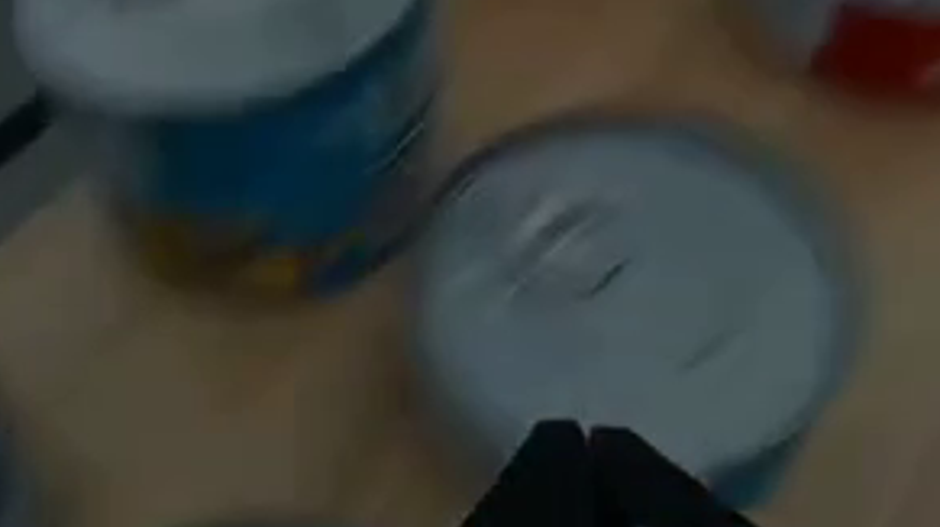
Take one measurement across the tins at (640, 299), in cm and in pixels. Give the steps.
Physical size ~ 8.1 cm
Endpoints: (417, 257), (851, 339)
Size in pixels = sqrt((851 - 417)**2 + (339 - 257)**2) = 442 px
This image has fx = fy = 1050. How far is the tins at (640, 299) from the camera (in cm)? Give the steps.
Depth = focal length * physical size / size in pixels = 1050 * 8.1 / 442 = 19.2 cm
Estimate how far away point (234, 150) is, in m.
0.189
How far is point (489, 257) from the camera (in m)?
0.196
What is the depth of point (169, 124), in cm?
18.3
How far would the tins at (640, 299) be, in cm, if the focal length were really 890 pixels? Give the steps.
Depth = focal length * physical size / size in pixels = 890 * 8.1 / 442 = 16.3 cm
